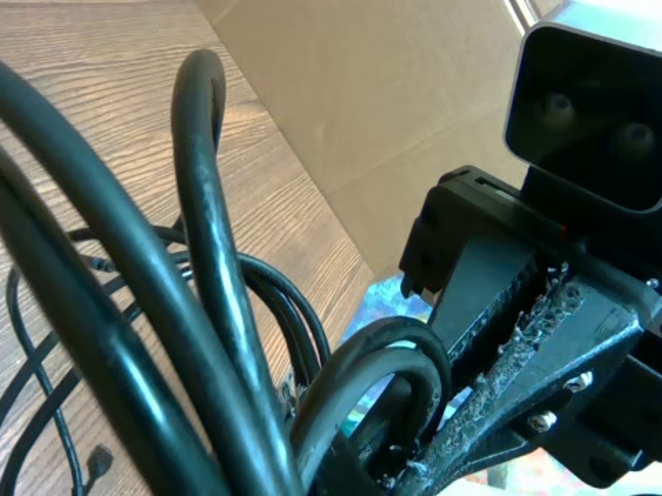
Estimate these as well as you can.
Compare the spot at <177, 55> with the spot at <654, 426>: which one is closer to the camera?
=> the spot at <654, 426>
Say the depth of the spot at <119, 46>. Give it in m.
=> around 0.607 m
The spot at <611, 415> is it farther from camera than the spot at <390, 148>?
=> no
